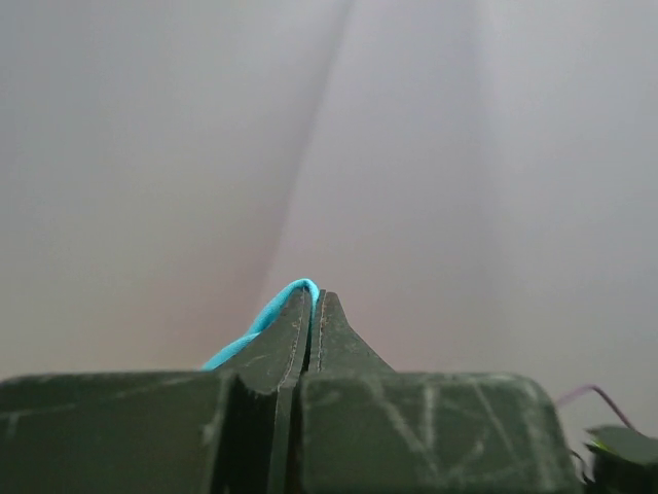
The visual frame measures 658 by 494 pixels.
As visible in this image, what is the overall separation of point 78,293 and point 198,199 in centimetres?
22.7

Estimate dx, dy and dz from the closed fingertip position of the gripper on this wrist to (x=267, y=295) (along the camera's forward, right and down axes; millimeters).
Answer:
(848, -153, 90)

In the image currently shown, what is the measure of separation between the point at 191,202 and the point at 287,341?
61.6 centimetres

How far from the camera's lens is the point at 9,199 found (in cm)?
45.9

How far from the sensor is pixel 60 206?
1.662ft

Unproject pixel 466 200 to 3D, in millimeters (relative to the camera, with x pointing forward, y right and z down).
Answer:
(772, 259, -101)

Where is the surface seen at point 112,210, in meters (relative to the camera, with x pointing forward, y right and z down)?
(0.559, -0.307, -0.059)

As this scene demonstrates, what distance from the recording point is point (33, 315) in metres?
0.526

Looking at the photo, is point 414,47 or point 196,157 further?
point 414,47

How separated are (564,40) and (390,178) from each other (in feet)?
1.232

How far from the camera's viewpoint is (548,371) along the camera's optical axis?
0.758m

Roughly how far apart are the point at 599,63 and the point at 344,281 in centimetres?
61.1

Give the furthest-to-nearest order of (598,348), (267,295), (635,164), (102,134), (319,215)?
(267,295) > (319,215) > (598,348) > (635,164) > (102,134)

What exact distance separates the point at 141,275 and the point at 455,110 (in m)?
0.627

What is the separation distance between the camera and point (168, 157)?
0.595 m

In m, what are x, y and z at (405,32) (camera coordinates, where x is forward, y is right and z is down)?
(0.767, 0.142, -0.423)

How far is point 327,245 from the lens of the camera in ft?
2.976

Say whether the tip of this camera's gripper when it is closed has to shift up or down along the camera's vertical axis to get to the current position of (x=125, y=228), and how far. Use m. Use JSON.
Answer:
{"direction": "up", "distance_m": 0.051}

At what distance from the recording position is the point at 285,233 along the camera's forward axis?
94.6 centimetres

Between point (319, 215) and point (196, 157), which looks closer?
point (196, 157)

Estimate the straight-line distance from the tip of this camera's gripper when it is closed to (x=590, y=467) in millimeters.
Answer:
456

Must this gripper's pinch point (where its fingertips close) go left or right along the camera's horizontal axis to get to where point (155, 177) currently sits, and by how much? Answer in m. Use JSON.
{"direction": "left", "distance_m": 0.254}

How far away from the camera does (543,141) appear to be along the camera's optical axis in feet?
2.309

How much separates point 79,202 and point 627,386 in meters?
0.928

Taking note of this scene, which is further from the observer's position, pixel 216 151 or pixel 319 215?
pixel 319 215

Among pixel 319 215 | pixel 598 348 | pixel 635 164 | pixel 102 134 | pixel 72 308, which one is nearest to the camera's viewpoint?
pixel 102 134

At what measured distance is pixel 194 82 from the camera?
574mm
